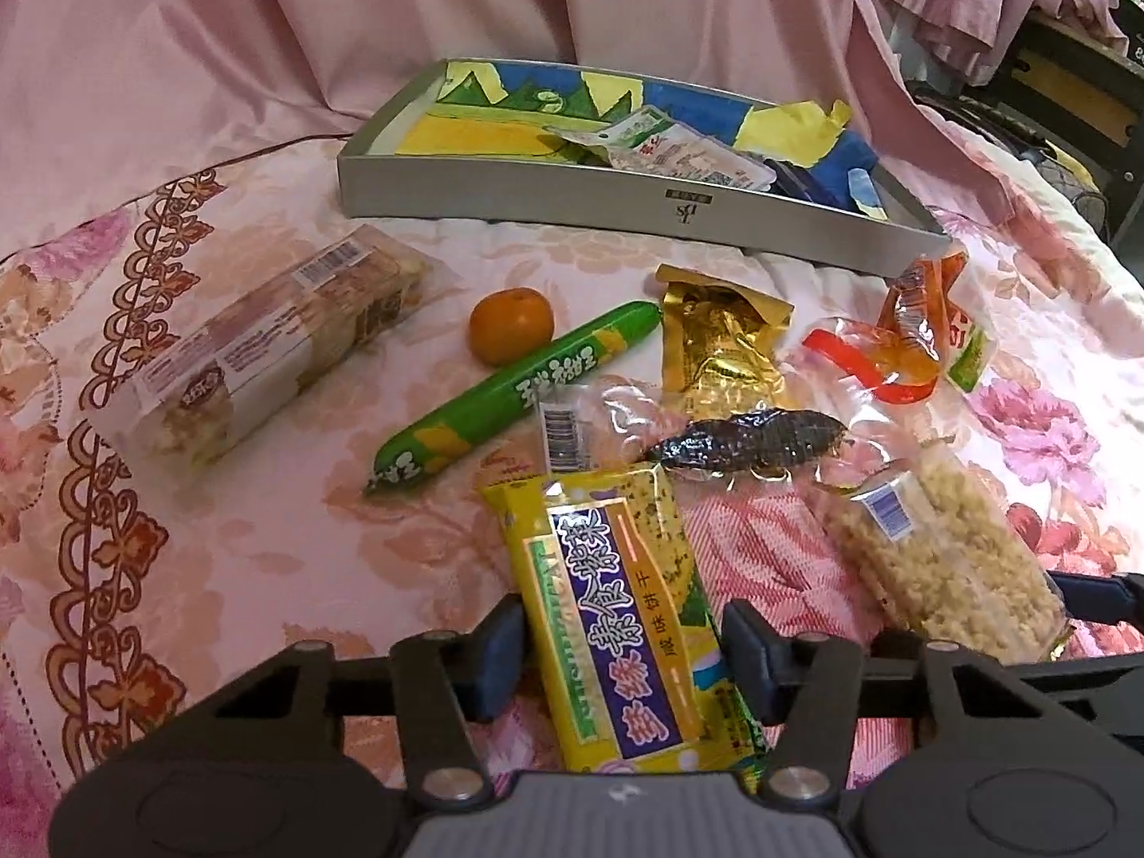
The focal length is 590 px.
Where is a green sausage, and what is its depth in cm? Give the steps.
Pixel: (510, 392)
Edges: (495, 373), (523, 416)
Size in the image = √((523 - 495)² + (416 - 373)²) = 51 px
Actual size ≈ 1.8 cm
Distance from the camera = focal length × actual size / size in the image = 590 × 1.8 / 51 = 20.8 cm
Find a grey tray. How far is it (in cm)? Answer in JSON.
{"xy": [623, 206], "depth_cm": 28.1}
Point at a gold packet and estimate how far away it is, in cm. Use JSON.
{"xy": [723, 343], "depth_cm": 24.2}
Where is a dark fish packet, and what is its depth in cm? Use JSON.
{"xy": [751, 437], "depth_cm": 21.0}
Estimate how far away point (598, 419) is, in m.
0.21
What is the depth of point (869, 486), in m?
0.20
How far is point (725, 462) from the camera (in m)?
0.20
